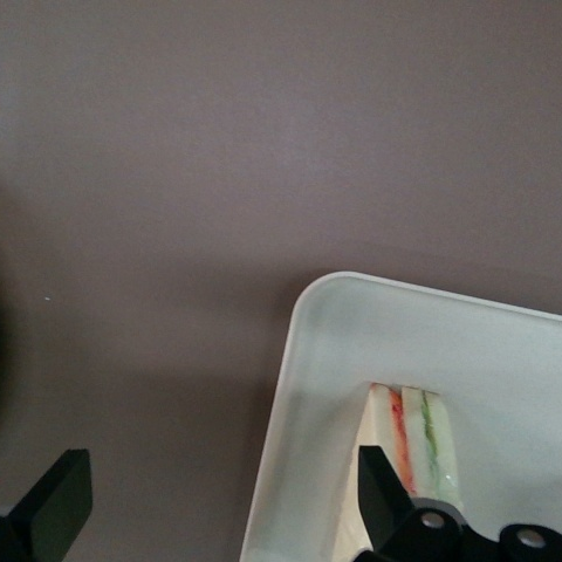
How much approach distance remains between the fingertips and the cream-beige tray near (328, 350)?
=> 0.137 m
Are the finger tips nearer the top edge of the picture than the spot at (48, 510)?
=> yes
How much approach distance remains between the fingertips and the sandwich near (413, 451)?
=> 0.097 m
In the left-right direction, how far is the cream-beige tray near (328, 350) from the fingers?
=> right by 0.061 m
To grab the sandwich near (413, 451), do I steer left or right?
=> right
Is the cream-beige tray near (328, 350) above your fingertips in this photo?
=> yes
